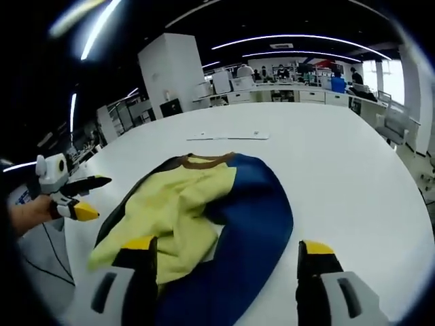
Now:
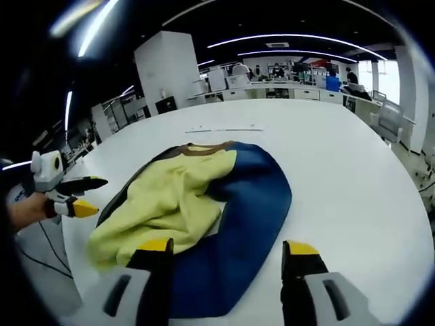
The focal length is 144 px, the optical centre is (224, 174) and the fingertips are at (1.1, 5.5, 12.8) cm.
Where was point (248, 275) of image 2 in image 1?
[241, 306]
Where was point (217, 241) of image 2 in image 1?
[212, 269]
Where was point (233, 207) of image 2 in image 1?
[231, 231]
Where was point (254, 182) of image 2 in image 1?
[254, 202]
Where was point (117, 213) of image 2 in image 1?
[115, 231]
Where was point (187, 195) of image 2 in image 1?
[182, 219]
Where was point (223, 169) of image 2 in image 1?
[221, 188]
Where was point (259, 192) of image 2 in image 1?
[259, 214]
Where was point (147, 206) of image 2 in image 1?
[143, 226]
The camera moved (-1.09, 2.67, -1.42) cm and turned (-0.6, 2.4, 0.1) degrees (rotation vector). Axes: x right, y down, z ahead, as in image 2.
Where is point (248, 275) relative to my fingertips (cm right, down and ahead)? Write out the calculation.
Same point in image 1: (241, 306)
Lens distortion: too large to triangulate
Estimated depth ≈ 10.6 cm
Right of the camera ≈ 2.1 cm
Down from the camera ≈ 9.2 cm
From the fingertips = (right, down, depth) - fingertips = (2.1, 9.2, 10.6) - (1.1, 5.5, 12.8) = (1.0, 3.7, -2.2) cm
If I closed now, would that point be between the fingertips? no
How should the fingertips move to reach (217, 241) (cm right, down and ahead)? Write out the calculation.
Same point in image 1: (212, 269)
Lens distortion: too large to triangulate
Estimated depth ≈ 13.9 cm
Right of the camera ≈ -0.7 cm
Down from the camera ≈ 7.0 cm
From the fingertips = (right, down, depth) - fingertips = (-0.7, 7.0, 13.9) - (1.1, 5.5, 12.8) = (-1.8, 1.5, 1.1) cm
If I closed now, would that point be between the fingertips? maybe
